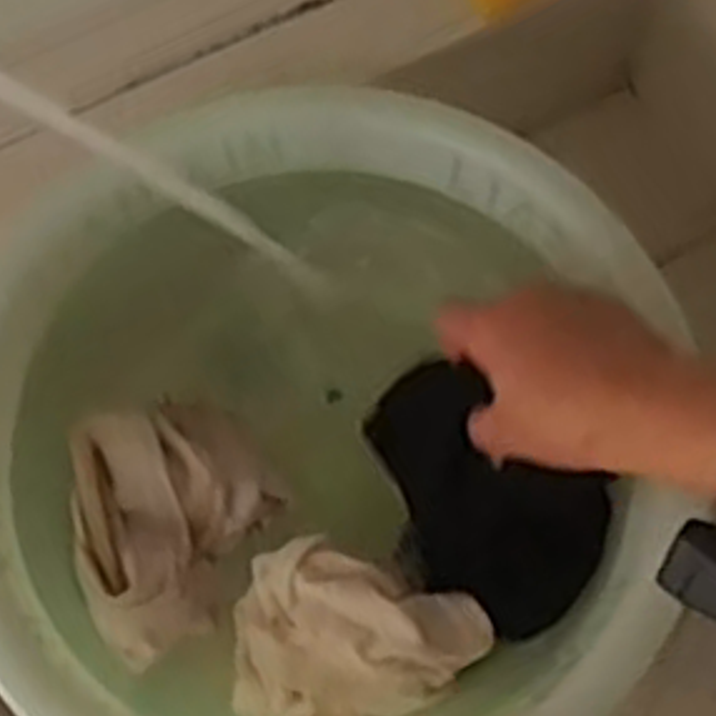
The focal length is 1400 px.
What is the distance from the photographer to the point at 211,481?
669 millimetres

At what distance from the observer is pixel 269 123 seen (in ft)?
2.19

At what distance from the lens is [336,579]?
0.63 metres

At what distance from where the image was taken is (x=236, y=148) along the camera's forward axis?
673mm

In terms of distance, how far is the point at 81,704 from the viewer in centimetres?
58.8

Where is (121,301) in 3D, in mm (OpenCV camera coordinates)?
(-123, -29, 722)

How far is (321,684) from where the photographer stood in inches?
25.24

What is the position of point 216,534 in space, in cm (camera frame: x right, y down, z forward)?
(-6.7, 8.3, 67.1)

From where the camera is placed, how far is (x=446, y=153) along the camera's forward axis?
65.6 centimetres

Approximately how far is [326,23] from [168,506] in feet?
0.82

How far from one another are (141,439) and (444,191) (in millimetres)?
187

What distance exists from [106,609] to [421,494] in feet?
0.51

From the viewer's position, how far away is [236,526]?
0.67 m

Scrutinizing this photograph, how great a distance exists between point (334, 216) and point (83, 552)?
20.6 cm

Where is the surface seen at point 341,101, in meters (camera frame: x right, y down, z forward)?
(-0.008, -0.122, 0.658)

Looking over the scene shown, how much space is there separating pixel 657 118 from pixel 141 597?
0.41 m

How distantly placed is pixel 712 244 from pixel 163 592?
1.262ft

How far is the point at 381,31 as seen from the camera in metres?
0.70
